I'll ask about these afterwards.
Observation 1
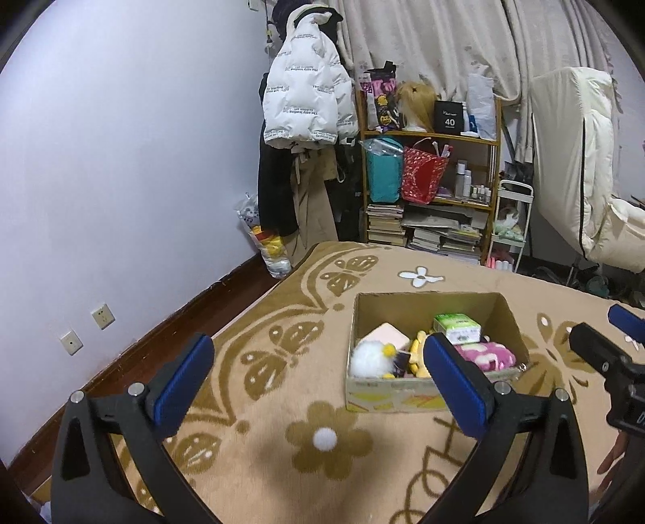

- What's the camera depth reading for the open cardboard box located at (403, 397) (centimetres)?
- Somewhere near 26.1 centimeters.
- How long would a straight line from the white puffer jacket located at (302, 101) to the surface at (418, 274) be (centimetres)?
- It comes to 75.3 centimeters.
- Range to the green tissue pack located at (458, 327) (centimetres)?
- About 28.9 centimeters.
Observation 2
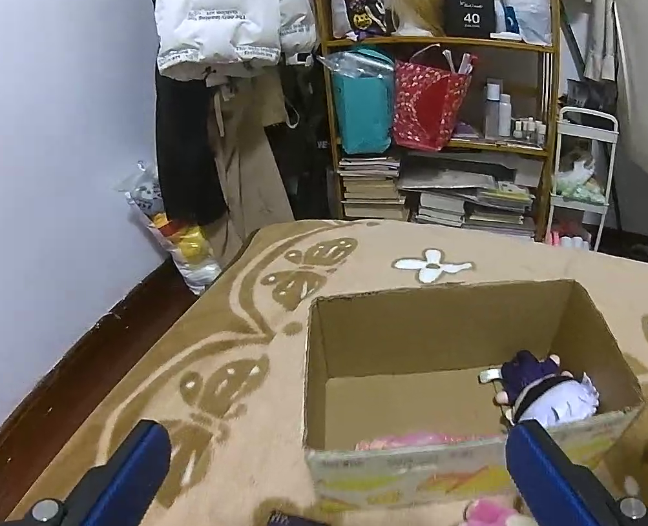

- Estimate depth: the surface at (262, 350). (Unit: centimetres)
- Approximately 45.0 centimeters.
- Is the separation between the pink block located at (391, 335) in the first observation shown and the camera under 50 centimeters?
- yes
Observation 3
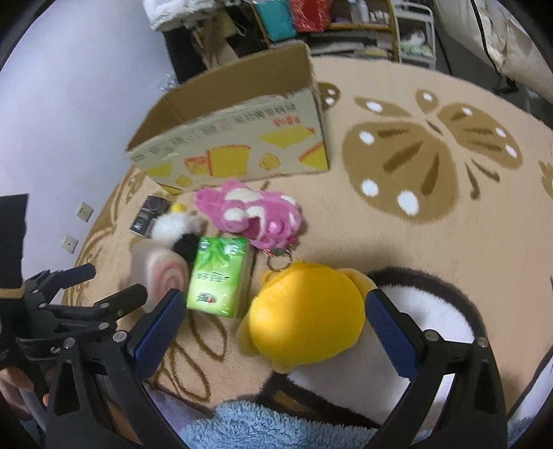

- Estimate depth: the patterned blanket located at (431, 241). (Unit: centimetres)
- Somewhere near 16.2 centimeters.
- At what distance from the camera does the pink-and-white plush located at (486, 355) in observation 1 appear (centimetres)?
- 24.7 centimeters, roughly.
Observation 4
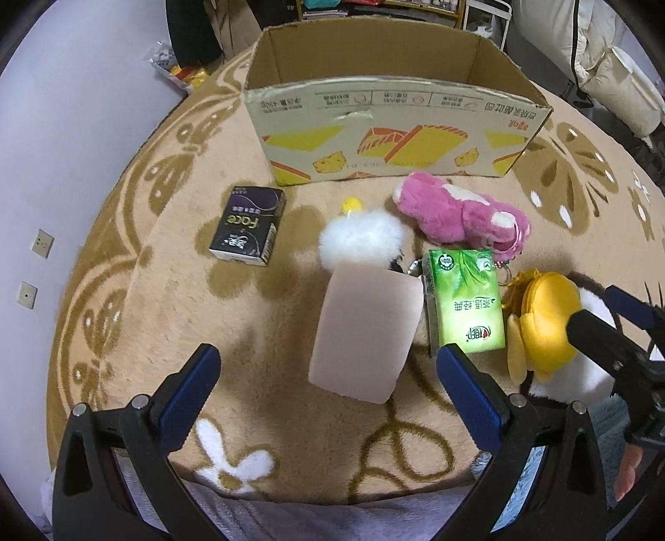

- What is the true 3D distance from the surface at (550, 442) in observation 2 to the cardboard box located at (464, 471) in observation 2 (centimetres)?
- Roughly 17.8 centimeters in a straight line.
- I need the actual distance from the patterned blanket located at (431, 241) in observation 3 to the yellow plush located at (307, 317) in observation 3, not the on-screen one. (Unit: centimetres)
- 13.7 centimeters or so.
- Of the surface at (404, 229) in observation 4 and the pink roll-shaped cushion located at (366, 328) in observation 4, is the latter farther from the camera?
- no
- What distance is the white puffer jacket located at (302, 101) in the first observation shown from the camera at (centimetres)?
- Maybe 80.8 centimeters.
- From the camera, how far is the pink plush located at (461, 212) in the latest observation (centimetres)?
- Looks like 16.2 centimeters.
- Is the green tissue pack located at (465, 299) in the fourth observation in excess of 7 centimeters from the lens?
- yes
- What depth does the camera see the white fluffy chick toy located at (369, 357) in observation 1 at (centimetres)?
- It's roughly 26.3 centimeters from the lens.
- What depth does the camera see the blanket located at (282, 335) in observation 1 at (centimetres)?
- Maybe 46.1 centimeters.
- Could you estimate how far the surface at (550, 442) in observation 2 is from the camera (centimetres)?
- I'd say 8.2 centimeters.
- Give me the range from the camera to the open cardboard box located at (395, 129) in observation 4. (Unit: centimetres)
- About 16.4 centimeters from the camera.
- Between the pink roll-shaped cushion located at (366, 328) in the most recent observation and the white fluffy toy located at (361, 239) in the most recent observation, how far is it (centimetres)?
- Just about 5.7 centimeters.
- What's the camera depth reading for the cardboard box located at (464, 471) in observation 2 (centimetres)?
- The camera is 23.0 centimeters from the cardboard box located at (464, 471) in observation 2.
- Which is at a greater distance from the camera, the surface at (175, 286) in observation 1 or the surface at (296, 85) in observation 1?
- The surface at (175, 286) in observation 1 is the more distant one.
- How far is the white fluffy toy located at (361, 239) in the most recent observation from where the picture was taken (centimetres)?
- That's 15.6 centimeters.
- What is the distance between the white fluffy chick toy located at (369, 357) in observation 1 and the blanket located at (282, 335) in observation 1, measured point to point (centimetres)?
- That's roughly 23.7 centimeters.
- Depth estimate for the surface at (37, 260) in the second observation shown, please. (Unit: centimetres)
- It's 90.1 centimeters away.
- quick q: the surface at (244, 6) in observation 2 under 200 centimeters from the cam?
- yes
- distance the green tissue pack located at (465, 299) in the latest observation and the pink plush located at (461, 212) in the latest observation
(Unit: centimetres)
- ~6.2 centimeters
